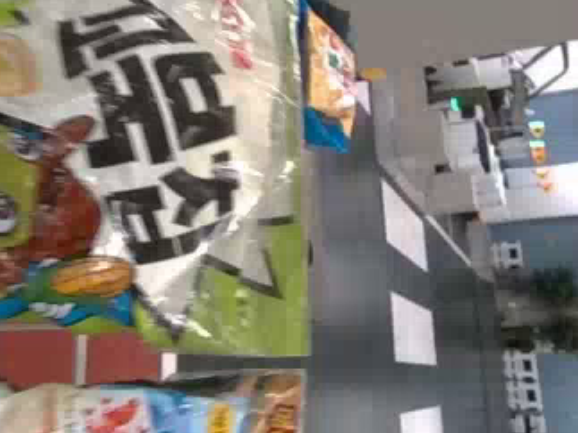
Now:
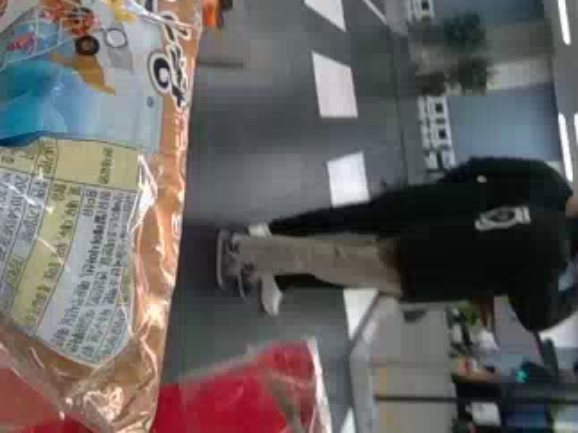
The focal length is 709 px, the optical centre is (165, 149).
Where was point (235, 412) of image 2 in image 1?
out of view
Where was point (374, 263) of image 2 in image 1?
out of view
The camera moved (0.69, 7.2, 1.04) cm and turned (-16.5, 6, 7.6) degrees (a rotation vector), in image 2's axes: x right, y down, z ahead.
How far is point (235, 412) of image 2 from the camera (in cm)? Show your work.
In image 1: out of view, so can't triangulate
Estimated depth ~ 22.9 cm
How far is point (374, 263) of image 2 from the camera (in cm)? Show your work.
In image 1: out of view, so can't triangulate
Estimated depth ~ 286.3 cm
